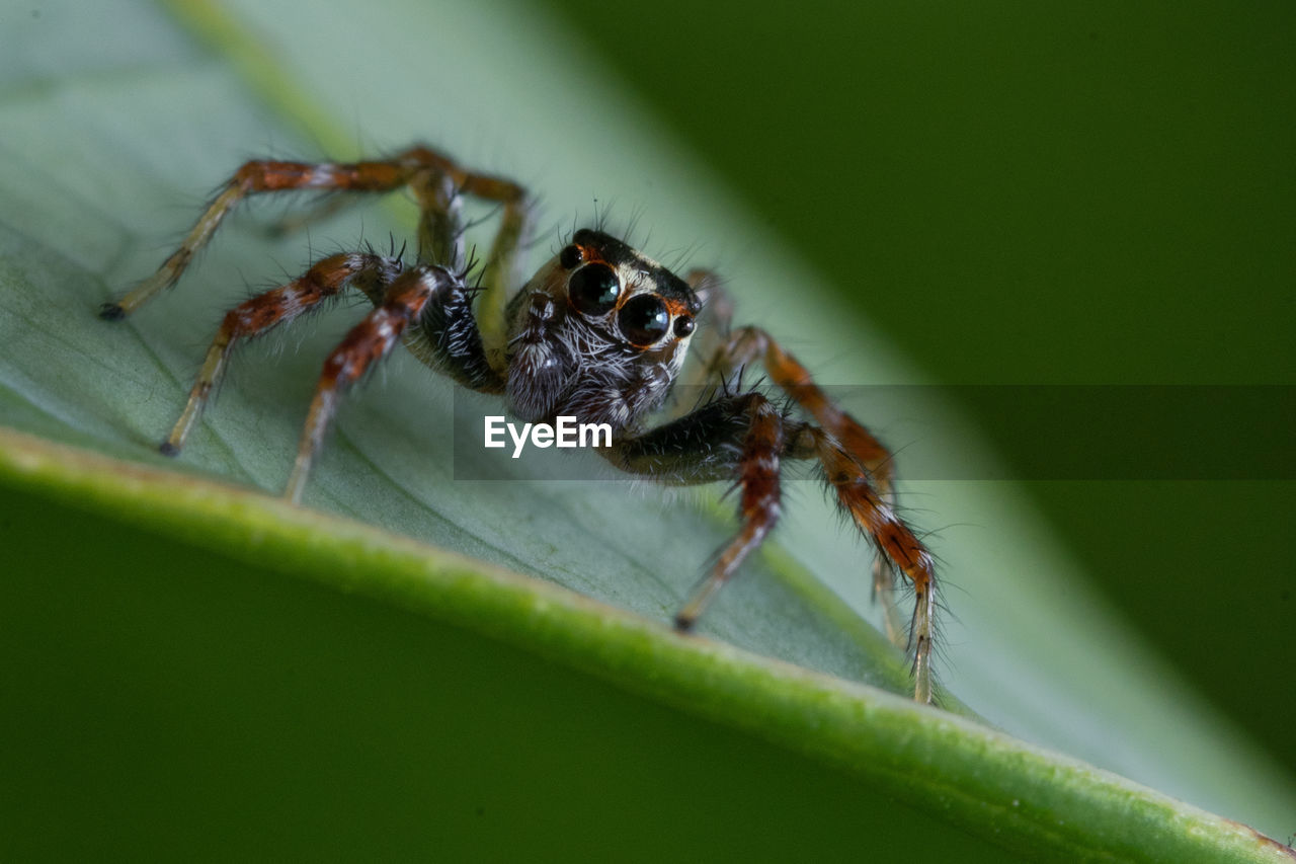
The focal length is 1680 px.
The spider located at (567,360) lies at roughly 2.8 cm from the camera.
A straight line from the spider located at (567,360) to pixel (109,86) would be 0.9 cm long.
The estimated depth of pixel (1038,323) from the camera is 3.7 cm.
